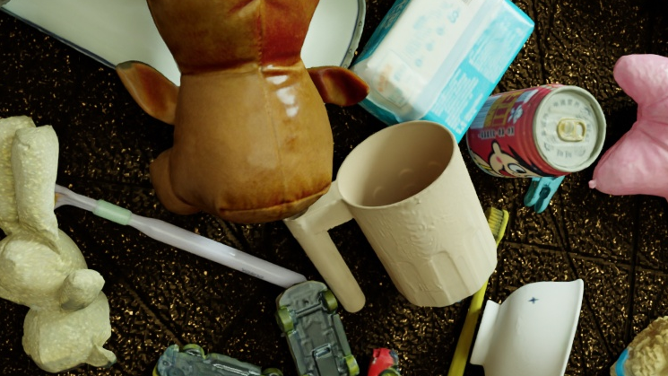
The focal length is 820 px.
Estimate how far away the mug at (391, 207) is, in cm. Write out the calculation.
Edge pixels: (353, 149), (460, 302)
Actual size across the view ≈ 12.8 cm
Size in pixels = √((460 − 353)² + (302 − 149)²) = 187 px
Depth = focal length × actual size / size in pixels = 820 × 12.8 / 187 = 56.1 cm
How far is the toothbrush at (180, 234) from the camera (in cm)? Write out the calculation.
Edge pixels: (55, 194), (303, 282)
Actual size across the view ≈ 17.4 cm
Size in pixels = √((303 − 55)² + (282 − 194)²) = 263 px
Depth = focal length × actual size / size in pixels = 820 × 17.4 / 263 = 54.3 cm
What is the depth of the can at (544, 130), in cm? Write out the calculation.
Edge pixels: (466, 133), (605, 128)
Actual size across the view ≈ 10.3 cm
Size in pixels = √((605 − 466)² + (133 − 128)²) = 139 px
Depth = focal length × actual size / size in pixels = 820 × 10.3 / 139 = 60.8 cm
